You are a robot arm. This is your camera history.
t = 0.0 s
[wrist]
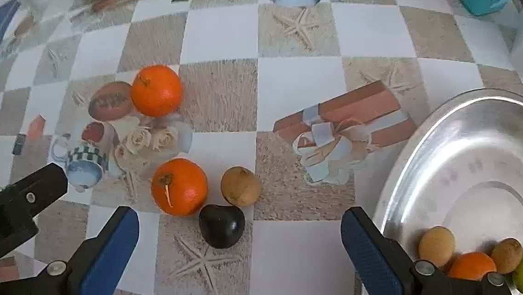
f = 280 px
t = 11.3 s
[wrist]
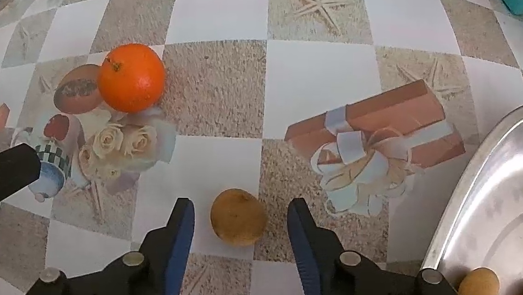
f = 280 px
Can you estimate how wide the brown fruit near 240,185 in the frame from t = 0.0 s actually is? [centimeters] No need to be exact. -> 3
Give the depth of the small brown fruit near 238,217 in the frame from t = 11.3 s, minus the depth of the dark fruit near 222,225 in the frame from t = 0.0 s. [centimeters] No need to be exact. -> -4
